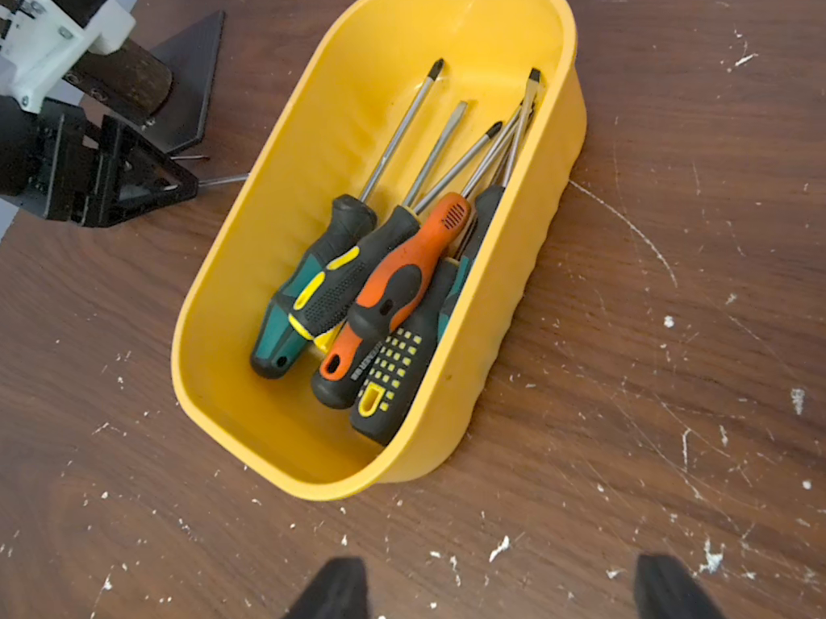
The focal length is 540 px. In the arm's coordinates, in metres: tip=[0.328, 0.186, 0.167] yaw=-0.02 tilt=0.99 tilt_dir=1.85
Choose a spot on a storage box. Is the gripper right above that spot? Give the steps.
Storage box: pixel (248, 263)
Spot straight below the gripper: (635, 580)
Gap right in the picture ≈ -0.188 m
Gap up in the picture ≈ 0.149 m
Picture right, in the arm's axes = (cos(yaw), sin(yaw)) = (cos(-0.02), sin(-0.02)) = (1.000, -0.020)
Picture up, in the arm's axes = (-sin(yaw), cos(yaw)) = (0.020, 1.000)
Move = gap right * picture right + gap up * picture up = -0.188 * (1.000, -0.020) + 0.149 * (0.020, 1.000) = (-0.185, 0.153) m
New position = tip + move = (0.328, 0.186) + (-0.185, 0.153) = (0.143, 0.339) m
Distance to move = sqrt((-0.185)^2 + 0.153^2) = 0.240 m
Lined up (within 0.02 m)? 0.240 >= 0.02, so no
